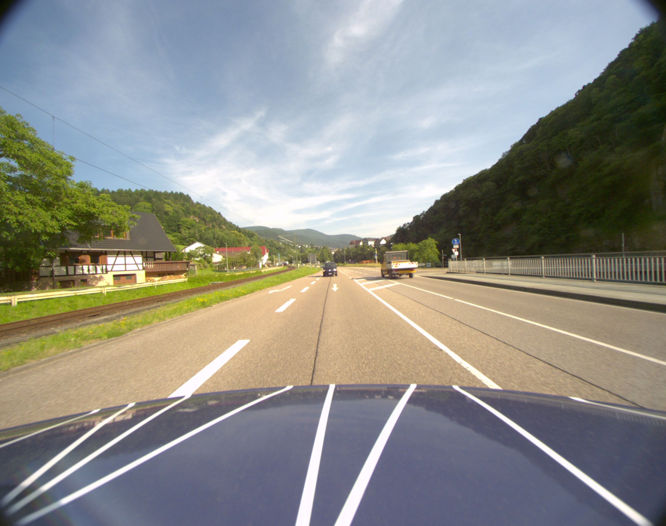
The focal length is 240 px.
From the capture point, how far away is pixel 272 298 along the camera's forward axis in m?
12.5

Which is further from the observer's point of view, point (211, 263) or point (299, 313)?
point (211, 263)

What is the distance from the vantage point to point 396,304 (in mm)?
9113

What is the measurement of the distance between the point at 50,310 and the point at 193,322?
9.46 m

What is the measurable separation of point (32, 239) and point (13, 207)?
3490mm

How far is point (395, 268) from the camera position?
18.2m

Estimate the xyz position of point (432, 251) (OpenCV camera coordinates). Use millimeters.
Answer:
(22663, -2729, 54816)

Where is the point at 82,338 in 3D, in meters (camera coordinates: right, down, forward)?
(-5.77, 1.73, 5.51)

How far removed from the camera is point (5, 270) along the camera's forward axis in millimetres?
19895

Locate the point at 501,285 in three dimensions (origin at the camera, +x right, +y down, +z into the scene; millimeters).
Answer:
(8362, 1114, 11913)

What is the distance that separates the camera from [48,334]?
21.8 ft

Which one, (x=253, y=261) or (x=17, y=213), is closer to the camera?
(x=17, y=213)

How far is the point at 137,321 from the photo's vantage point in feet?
25.1

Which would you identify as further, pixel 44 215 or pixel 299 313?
pixel 44 215

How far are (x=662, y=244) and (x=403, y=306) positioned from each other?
86686 mm

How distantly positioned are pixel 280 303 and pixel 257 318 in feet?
9.00

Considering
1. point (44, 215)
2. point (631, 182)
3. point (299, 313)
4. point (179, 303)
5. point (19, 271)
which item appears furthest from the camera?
point (631, 182)

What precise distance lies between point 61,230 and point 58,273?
6.96m

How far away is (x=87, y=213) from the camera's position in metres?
18.1

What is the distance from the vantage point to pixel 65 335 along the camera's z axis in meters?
5.99

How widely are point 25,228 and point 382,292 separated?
21.3 meters

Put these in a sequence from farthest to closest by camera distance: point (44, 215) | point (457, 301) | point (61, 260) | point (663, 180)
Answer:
point (663, 180) → point (61, 260) → point (44, 215) → point (457, 301)

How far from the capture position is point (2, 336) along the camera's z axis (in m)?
6.15
